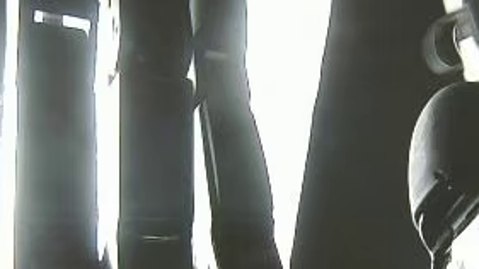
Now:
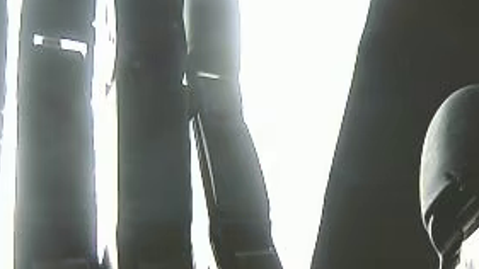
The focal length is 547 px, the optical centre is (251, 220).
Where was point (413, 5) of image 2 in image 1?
[362, 80]
